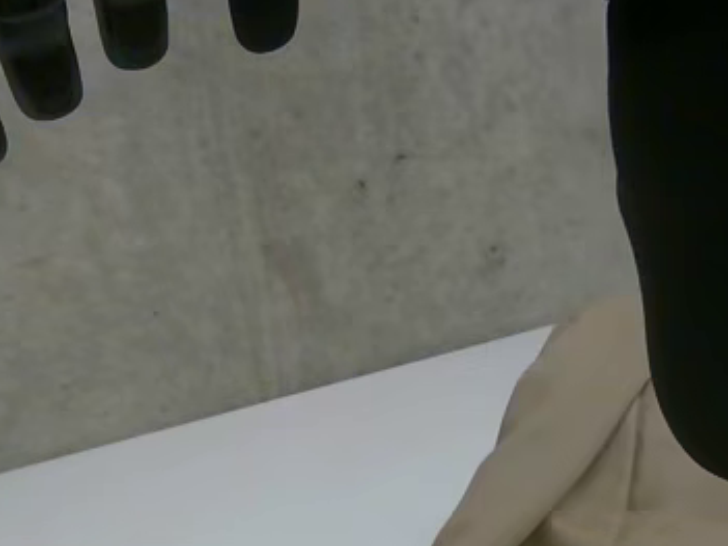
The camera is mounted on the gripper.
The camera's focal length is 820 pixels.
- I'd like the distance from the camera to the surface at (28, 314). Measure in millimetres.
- 556 millimetres.
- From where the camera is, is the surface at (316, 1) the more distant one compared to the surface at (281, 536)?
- Yes.
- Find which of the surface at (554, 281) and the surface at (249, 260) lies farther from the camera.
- The surface at (554, 281).
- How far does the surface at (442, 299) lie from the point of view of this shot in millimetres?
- 696 millimetres.
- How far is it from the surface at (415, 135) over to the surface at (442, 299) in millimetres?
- 137 millimetres.
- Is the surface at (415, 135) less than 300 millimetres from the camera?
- No.
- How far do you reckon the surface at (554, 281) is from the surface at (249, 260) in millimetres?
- 283 millimetres.
